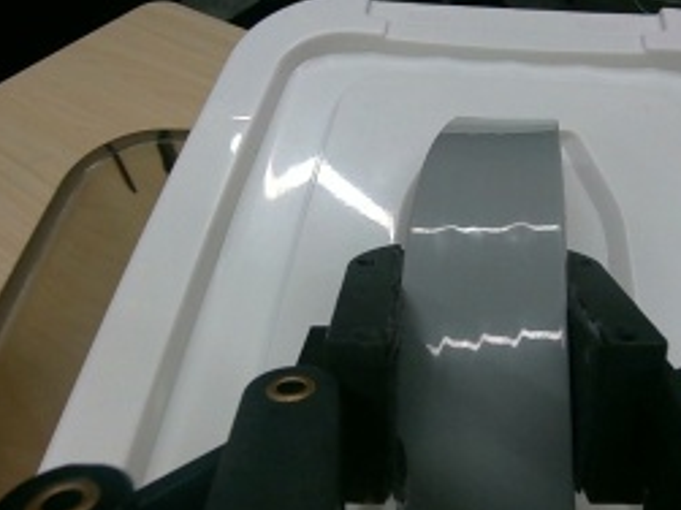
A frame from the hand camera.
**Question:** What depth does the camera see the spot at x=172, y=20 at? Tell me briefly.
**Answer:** It's roughly 59.3 centimetres from the lens.

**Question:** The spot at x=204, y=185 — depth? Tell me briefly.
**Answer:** The camera is 16.2 centimetres from the spot at x=204, y=185.

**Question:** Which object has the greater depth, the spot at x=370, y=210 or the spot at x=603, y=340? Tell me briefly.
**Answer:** It's the spot at x=370, y=210.

